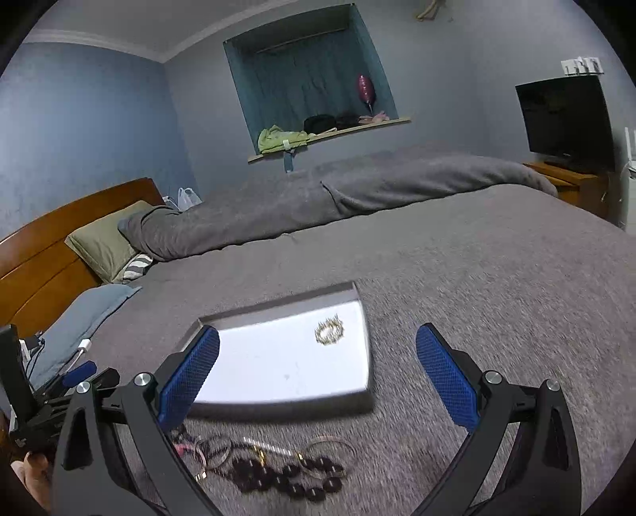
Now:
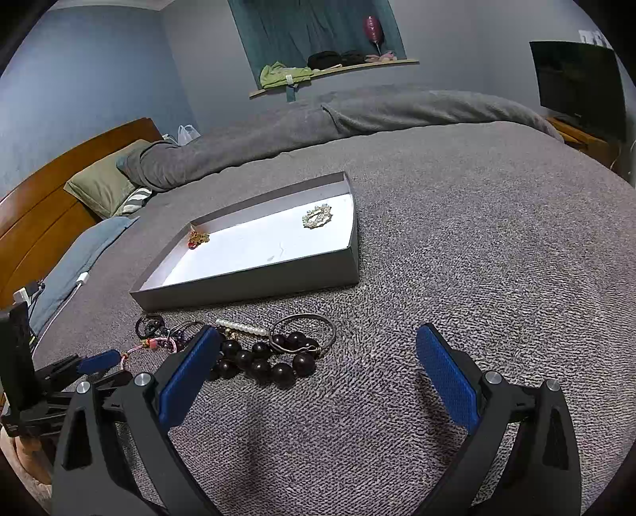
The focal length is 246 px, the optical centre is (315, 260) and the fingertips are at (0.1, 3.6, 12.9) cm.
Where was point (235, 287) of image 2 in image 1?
[258, 412]
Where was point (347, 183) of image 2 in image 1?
[356, 292]
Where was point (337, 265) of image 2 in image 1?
[354, 398]
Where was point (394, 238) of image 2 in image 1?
[405, 358]
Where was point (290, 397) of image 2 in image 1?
[322, 509]
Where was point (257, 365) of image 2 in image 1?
[292, 490]
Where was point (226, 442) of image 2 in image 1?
out of view
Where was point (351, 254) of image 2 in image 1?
[367, 389]
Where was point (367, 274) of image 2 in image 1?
[381, 400]
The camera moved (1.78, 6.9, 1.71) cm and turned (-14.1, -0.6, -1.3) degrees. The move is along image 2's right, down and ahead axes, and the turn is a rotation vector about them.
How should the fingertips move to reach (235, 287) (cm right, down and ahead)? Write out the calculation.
Match in image 1: (258, 412)
Lens distortion: too large to triangulate
Depth: about 21.5 cm
Right of the camera: about -7.4 cm
Down from the camera: about 2.5 cm
Offset = (right, down, depth) - fingertips = (-7.4, 2.5, 21.5) - (0.1, 3.6, 12.9) = (-7.5, -1.1, 8.6) cm
Between the fingers? no
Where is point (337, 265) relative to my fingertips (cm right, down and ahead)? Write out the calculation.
Match in image 1: (354, 398)
Lens distortion: too large to triangulate
Depth: about 19.0 cm
Right of the camera = (x - centre x) * depth / focal length = (337 - 315) * 19.0 / 246 = 1.7 cm
Down from the camera = (y - centre y) * depth / focal length = (265 - 260) * 19.0 / 246 = 0.4 cm
Offset = (right, down, depth) - fingertips = (1.7, 0.4, 19.0) - (0.1, 3.6, 12.9) = (1.6, -3.2, 6.1) cm
Between the fingers? no
